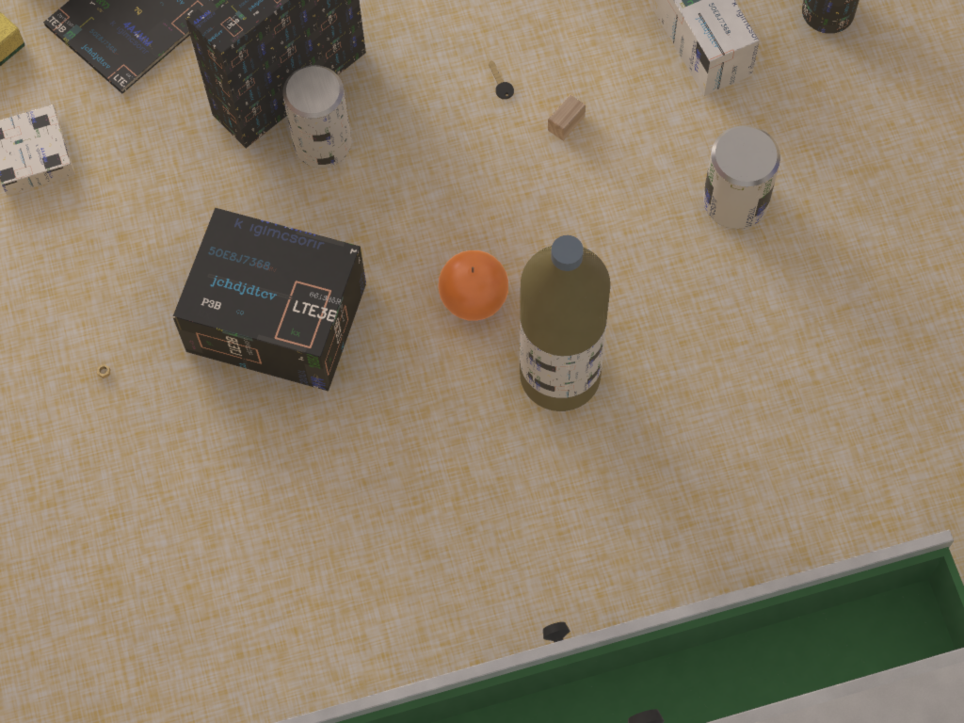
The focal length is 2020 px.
**Tell me how far into the scene the can at pixel x=317, y=116 sits, measured from the camera. Report lengths in feet.**
7.1

**How much distance separates the camera from the box at pixel x=267, y=54, in feet?**
7.1

**Say whether the bottle at pixel x=563, y=325 is located less than 8.9 feet from the camera that shot this. (Y/N)**
Y

